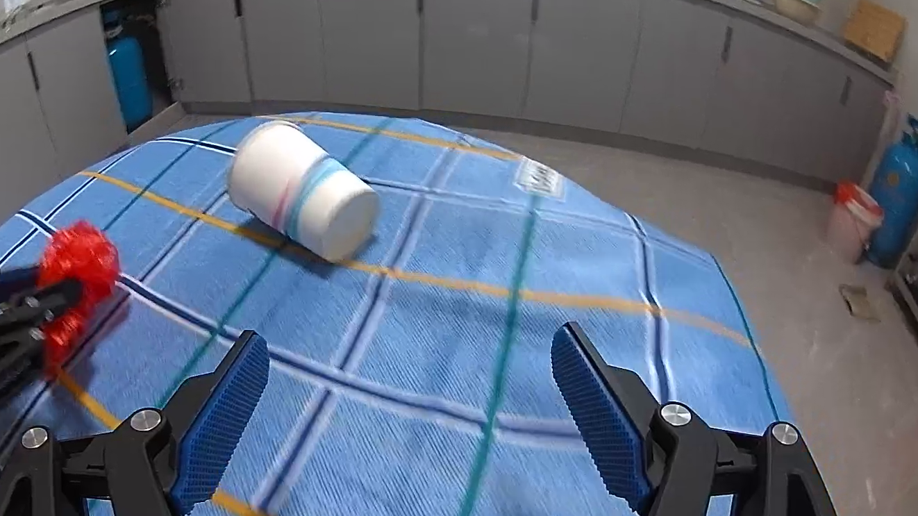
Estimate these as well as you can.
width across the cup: 5.7 centimeters
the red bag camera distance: 18.8 centimeters
